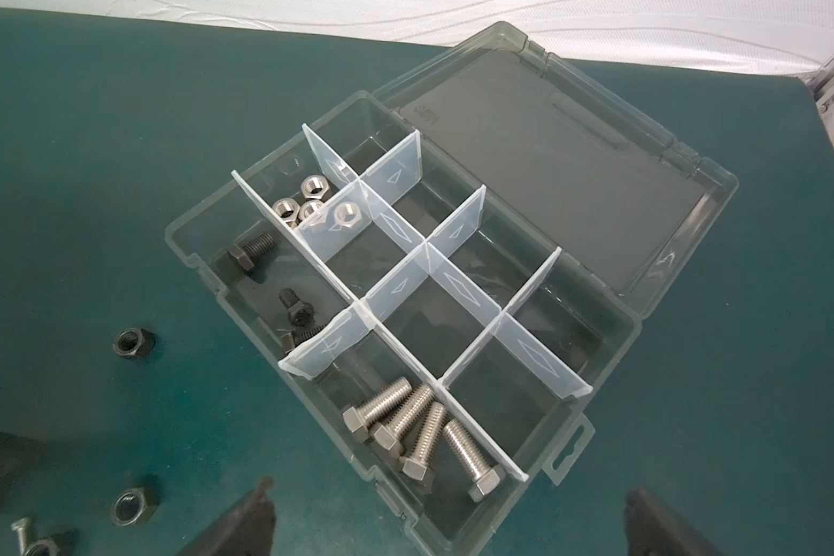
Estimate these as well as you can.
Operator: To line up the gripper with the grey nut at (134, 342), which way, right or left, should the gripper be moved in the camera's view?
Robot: left
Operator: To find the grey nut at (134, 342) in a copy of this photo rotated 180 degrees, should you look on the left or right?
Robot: right
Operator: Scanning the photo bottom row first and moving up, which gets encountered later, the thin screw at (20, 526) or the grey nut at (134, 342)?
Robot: the grey nut
